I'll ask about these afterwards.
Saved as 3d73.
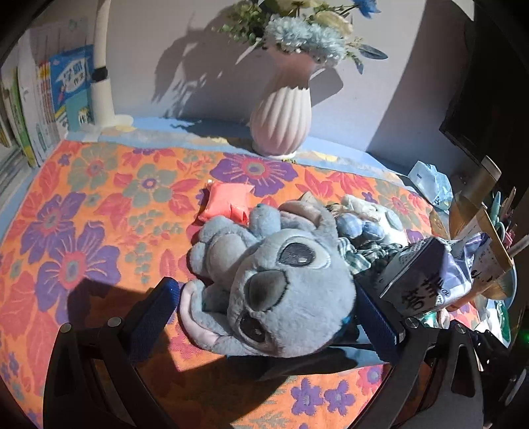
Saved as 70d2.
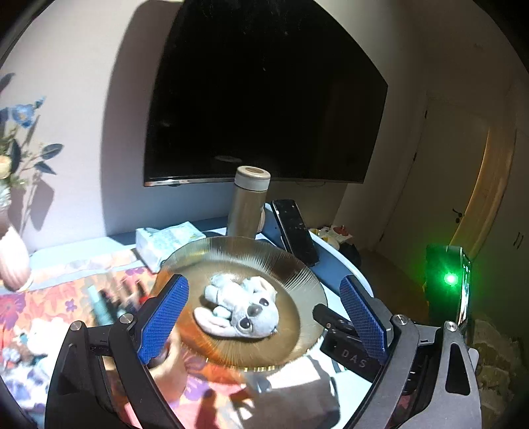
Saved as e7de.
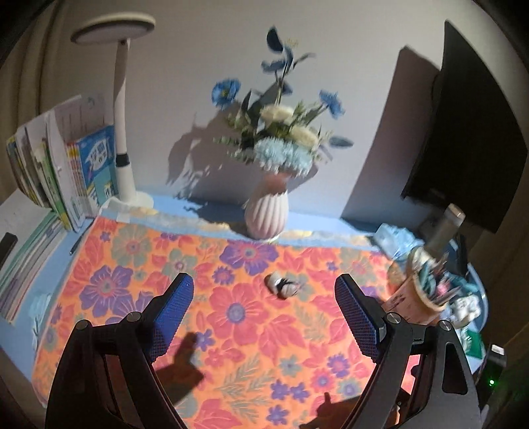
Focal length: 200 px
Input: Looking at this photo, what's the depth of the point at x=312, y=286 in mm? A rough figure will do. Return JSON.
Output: {"estimate_mm": 364}
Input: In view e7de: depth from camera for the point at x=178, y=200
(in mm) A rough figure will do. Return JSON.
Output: {"estimate_mm": 518}
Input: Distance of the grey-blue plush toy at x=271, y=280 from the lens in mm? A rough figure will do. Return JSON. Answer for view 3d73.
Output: {"estimate_mm": 89}
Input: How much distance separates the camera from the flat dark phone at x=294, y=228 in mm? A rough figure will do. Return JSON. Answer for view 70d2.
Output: {"estimate_mm": 441}
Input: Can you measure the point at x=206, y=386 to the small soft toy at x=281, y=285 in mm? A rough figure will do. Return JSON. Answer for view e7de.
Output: {"estimate_mm": 206}
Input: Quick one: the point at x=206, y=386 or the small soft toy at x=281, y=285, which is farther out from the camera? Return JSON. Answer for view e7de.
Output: {"estimate": "small soft toy at x=281, y=285"}
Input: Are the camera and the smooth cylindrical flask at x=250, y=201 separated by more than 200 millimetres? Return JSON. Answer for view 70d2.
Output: {"estimate": true}
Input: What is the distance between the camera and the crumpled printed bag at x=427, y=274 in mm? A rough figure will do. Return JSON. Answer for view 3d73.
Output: {"estimate_mm": 83}
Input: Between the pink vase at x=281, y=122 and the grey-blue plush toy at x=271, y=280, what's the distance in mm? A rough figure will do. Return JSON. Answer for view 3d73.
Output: {"estimate_mm": 229}
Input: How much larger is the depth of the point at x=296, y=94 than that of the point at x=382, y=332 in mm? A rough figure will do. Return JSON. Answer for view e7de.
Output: {"estimate_mm": 308}
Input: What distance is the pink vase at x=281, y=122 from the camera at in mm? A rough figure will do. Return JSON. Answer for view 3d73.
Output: {"estimate_mm": 251}
